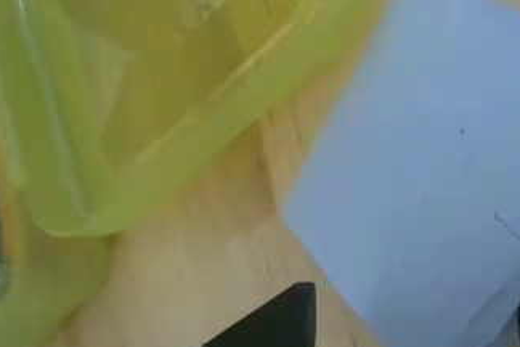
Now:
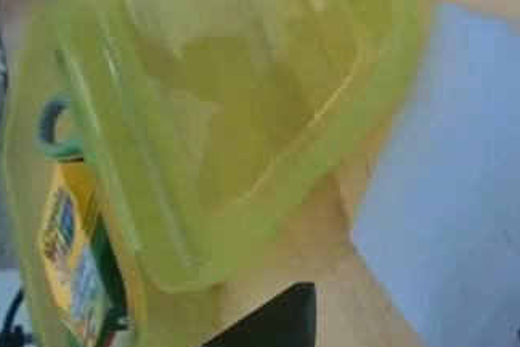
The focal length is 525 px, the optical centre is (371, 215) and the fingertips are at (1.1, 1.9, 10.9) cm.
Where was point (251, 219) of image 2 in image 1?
[159, 167]
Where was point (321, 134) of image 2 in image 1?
[249, 80]
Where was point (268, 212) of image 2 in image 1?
[179, 162]
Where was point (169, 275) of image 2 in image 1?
[55, 219]
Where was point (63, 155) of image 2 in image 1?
out of view
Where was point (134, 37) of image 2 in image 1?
out of view
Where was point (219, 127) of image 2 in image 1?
[135, 74]
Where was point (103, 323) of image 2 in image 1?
out of view
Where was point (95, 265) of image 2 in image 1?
out of view
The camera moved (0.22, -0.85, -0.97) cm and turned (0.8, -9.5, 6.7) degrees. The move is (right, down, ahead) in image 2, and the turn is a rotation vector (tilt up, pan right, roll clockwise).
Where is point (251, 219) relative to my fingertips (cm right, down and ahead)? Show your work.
Same point in image 1: (159, 167)
Lens distortion: small
Corrected for the turn = (159, 167) rotated by (-0.8, 9.5, -6.7) degrees = (251, 195)
Shift in y = 195 - 219 = -24 px
Pixels from centre = 195 - 215 = -20 px
Depth = (focal length * move down - pixels from centre * move ahead) / shift = (525 * (-0.85) - (-20) * (-0.97)) / (-24) = (-446.25 - 19.4) / (-24) = -465.65 / (-24) = 19.4 cm
Right of the camera = (x - centre x) * depth / focal length = (251 - 371) * 19.4 / 525 = -4.4 cm
Down from the camera = (y - centre y) * depth / focal length = (219 - 215) * 19.4 / 525 = 0.1 cm
From the fingertips = (right, down, depth) - fingertips = (-4.4, 0.1, 19.4) - (1.1, 1.9, 10.9) = (-5.5, -1.8, 8.5) cm
Is that point where the fingertips would close? no
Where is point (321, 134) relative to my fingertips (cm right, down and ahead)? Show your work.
Same point in image 1: (249, 80)
Lens distortion: small
Corrected for the turn = (249, 80) rotated by (-0.8, 9.5, -6.7) degrees = (324, 101)
Shift in y = 101 - 134 = -33 px
Pixels from centre = 101 - 215 = -114 px
Depth = (focal length * move down - pixels from centre * move ahead) / shift = (525 * (-0.85) - (-114) * (-0.97)) / (-33) = (-446.25 - 110.58) / (-33) = -556.83 / (-33) = 16.9 cm
Right of the camera = (x - centre x) * depth / focal length = (321 - 371) * 16.9 / 525 = -1.6 cm
Down from the camera = (y - centre y) * depth / focal length = (134 - 215) * 16.9 / 525 = -2.6 cm
From the fingertips = (right, down, depth) - fingertips = (-1.6, -2.6, 16.9) - (1.1, 1.9, 10.9) = (-2.7, -4.5, 6.0) cm
Is that point where the fingertips would close? no
